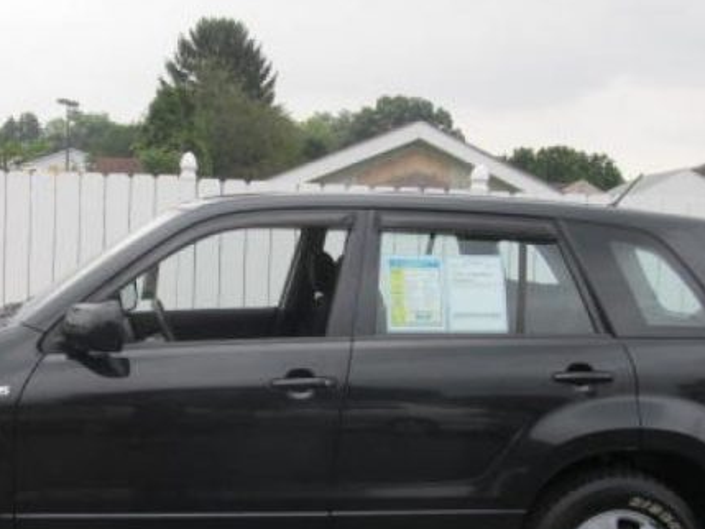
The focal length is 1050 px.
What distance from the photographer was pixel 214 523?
151 inches

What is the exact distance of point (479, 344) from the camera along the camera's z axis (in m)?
4.07

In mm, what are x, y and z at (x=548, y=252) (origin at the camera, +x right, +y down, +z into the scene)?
(767, -45, 4251)

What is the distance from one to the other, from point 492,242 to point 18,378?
6.22 feet

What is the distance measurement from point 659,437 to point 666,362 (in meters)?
0.29

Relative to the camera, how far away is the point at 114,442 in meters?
3.76

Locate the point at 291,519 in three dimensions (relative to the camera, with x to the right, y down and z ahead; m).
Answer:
(-0.23, 0.95, 3.87)

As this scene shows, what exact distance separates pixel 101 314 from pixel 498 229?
1.60m

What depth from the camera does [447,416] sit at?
13.0ft

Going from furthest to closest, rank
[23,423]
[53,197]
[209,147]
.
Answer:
[209,147] > [53,197] > [23,423]

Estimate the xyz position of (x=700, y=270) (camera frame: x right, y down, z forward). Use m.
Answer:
(1.37, 0.03, 4.31)

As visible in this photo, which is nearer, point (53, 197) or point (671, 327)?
point (671, 327)

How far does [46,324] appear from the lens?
384 centimetres

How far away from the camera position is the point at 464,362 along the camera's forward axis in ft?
13.2

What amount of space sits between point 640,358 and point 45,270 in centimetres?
455

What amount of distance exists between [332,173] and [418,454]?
862 inches

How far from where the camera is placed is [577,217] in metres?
4.31

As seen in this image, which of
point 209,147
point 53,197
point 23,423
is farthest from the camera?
point 209,147

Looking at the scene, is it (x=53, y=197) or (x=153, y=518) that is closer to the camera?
(x=153, y=518)

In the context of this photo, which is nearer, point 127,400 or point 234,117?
point 127,400

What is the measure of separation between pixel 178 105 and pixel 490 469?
58203mm

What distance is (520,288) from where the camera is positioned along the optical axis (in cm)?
420

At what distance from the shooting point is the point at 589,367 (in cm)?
407
